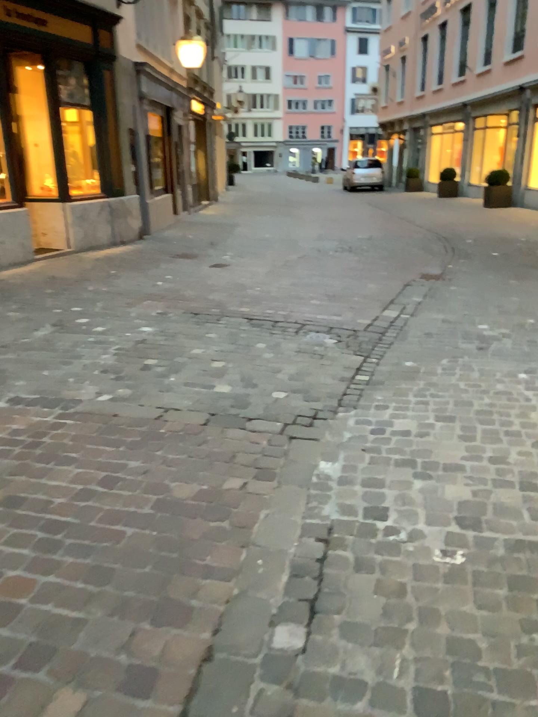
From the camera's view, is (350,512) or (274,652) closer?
(274,652)

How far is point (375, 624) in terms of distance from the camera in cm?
173

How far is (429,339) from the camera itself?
4.52 m

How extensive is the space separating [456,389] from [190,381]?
1610 mm

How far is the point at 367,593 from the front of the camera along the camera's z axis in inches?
73.1

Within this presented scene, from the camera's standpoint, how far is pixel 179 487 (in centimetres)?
248

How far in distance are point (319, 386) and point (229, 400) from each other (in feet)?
1.92

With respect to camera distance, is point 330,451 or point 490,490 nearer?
point 490,490

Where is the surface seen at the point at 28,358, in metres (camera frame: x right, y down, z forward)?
(-1.70, 0.06, 4.18)

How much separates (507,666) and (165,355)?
3.04 meters

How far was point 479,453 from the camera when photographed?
271cm

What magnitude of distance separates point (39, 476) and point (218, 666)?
1.31 m

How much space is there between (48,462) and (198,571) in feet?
3.47

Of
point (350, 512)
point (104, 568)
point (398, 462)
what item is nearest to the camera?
point (104, 568)

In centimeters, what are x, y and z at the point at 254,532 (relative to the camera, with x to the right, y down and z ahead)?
(-5, 67, 219)

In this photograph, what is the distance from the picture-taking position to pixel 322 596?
1854 millimetres

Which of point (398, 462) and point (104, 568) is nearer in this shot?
point (104, 568)

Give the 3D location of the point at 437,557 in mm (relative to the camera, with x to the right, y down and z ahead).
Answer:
(577, 705, 2012)

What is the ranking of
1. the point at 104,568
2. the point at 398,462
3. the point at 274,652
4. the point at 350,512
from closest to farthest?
the point at 274,652, the point at 104,568, the point at 350,512, the point at 398,462

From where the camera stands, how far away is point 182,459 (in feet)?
8.91

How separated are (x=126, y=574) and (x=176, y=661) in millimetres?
412

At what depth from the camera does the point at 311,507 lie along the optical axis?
92.8 inches

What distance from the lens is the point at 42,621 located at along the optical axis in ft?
5.69
